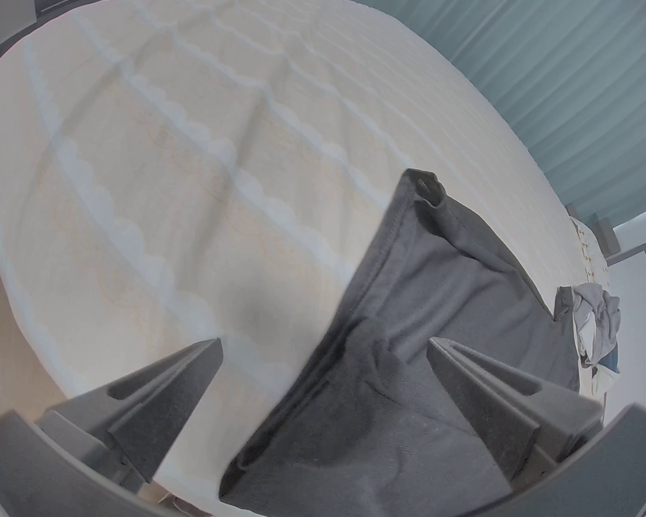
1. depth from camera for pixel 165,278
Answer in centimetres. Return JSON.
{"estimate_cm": 9.9}
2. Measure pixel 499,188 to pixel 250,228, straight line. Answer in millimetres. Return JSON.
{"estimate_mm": 430}
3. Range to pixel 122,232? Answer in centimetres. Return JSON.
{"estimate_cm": 9.4}
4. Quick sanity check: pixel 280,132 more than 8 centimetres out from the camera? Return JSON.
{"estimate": true}
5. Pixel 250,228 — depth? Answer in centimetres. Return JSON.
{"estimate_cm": 12.8}
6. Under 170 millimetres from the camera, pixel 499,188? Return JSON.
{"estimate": false}
